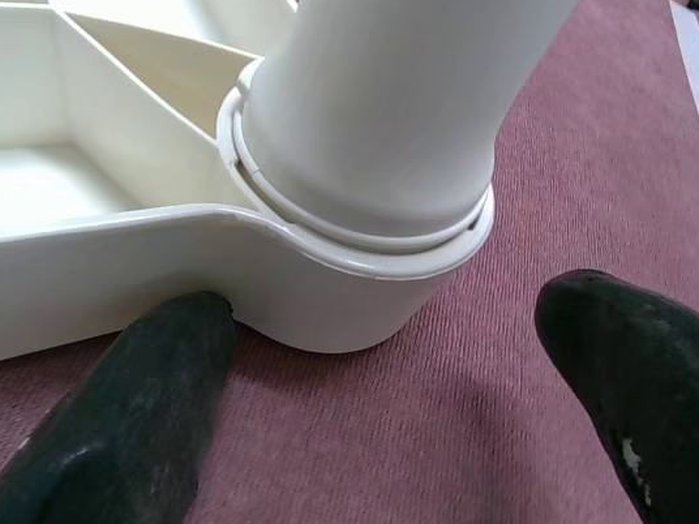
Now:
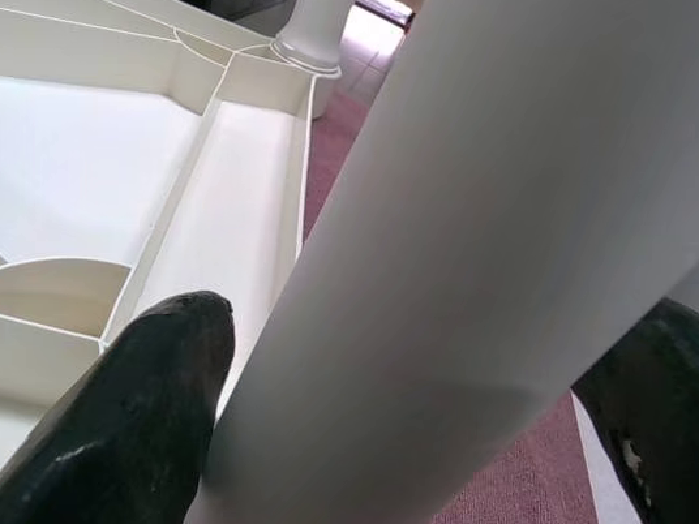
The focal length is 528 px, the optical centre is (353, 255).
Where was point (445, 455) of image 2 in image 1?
moved
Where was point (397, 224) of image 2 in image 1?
out of view
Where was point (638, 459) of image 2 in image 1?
on the gripper
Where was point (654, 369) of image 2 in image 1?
on the gripper
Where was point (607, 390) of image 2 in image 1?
on the gripper
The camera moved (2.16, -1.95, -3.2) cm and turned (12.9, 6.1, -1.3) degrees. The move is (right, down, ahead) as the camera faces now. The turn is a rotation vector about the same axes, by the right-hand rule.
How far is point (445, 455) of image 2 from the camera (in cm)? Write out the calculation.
In image 1: it moved, so can't triangulate
Depth ~ 6.5 cm
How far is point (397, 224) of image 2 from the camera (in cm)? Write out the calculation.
In image 1: out of view, so can't triangulate
Depth ~ 5.9 cm
